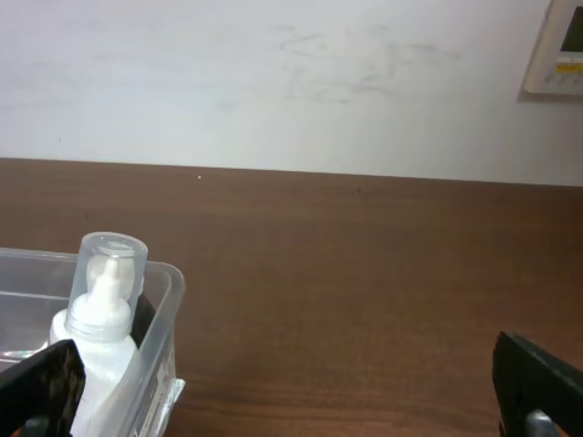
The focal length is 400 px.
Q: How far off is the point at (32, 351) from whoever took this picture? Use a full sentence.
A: The camera sees the point at (32, 351) at a depth of 27.1 centimetres.
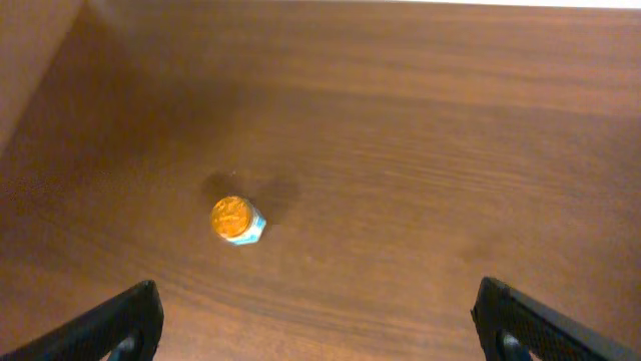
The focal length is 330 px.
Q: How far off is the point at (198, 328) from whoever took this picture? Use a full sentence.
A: The camera sees the point at (198, 328) at a depth of 33.1 centimetres.
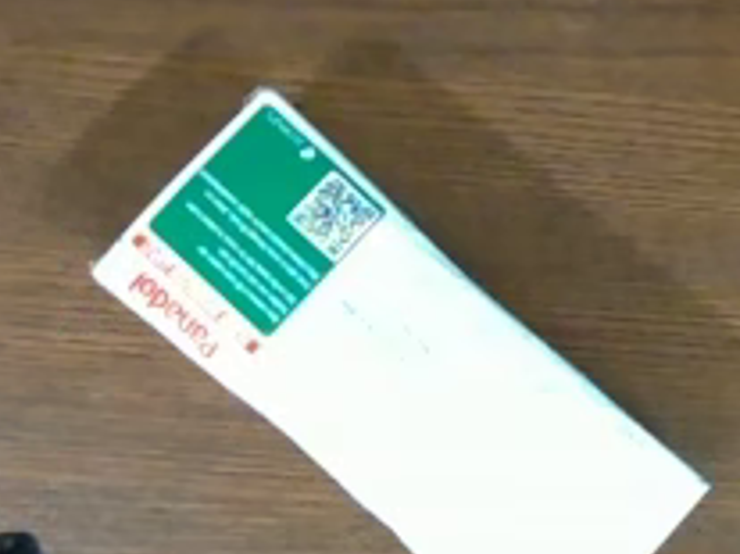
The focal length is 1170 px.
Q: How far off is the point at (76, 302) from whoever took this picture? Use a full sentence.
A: The camera sees the point at (76, 302) at a depth of 27.5 centimetres.
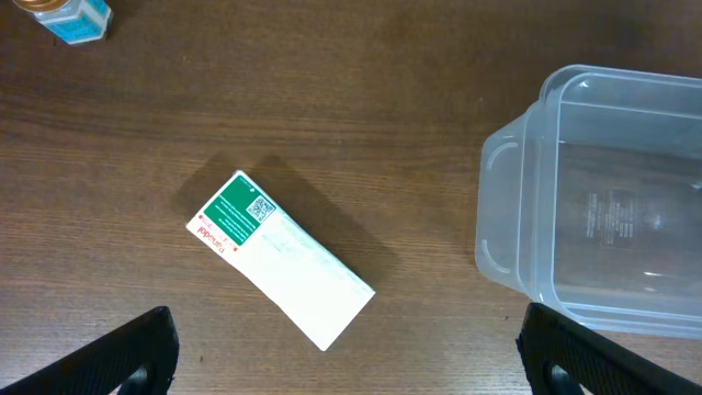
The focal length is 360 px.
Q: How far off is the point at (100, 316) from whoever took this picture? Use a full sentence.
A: The camera sees the point at (100, 316) at a depth of 24.3 centimetres.
